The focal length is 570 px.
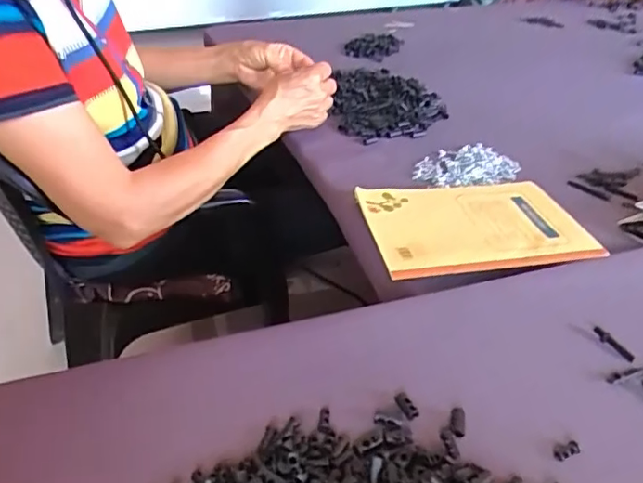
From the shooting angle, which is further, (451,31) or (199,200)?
(451,31)

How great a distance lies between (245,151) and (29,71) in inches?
9.39

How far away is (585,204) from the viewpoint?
68.0 centimetres

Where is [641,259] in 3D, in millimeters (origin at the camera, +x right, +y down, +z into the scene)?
(300, 17, 554)

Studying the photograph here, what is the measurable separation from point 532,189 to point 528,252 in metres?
0.133

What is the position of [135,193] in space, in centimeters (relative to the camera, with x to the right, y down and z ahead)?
(-18.9, -4.8, 56.5)

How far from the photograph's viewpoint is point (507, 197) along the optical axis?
2.110 ft

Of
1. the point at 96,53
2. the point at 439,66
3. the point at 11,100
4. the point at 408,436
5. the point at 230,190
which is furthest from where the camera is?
the point at 439,66

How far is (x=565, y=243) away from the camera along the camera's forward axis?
566 mm

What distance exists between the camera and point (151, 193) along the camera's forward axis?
578 millimetres

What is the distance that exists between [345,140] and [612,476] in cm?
51.5

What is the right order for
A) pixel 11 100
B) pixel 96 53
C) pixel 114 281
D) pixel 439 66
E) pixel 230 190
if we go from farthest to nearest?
pixel 439 66
pixel 114 281
pixel 230 190
pixel 96 53
pixel 11 100

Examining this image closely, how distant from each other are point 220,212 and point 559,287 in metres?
0.379

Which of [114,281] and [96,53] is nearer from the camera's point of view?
[96,53]

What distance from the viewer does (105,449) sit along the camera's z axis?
360 millimetres

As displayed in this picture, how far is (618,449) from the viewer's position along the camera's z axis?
38.2 cm

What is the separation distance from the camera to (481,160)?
723 millimetres

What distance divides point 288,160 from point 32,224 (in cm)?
33.9

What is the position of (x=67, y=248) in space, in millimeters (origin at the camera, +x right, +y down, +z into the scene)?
(-338, 9, 735)

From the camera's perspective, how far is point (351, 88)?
2.912 ft

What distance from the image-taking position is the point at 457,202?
0.630 metres

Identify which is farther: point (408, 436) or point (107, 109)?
point (107, 109)

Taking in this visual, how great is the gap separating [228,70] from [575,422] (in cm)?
64.3
